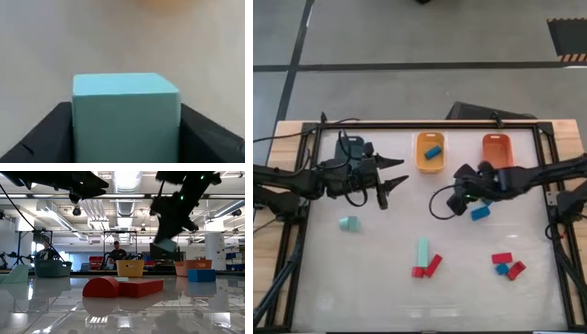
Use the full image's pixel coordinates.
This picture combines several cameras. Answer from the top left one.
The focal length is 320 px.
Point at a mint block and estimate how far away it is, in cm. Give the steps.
Position in the image: (125, 135)
Opposite edges: (74, 158), (177, 158)
Size in the image = 177 - 74 = 103 px
Real size ≈ 2.7 cm
Distance = focal length × real size / size in the image = 320 × 2.7 / 103 = 8.4 cm
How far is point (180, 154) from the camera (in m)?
0.088
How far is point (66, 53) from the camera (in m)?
0.229
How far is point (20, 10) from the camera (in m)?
0.239
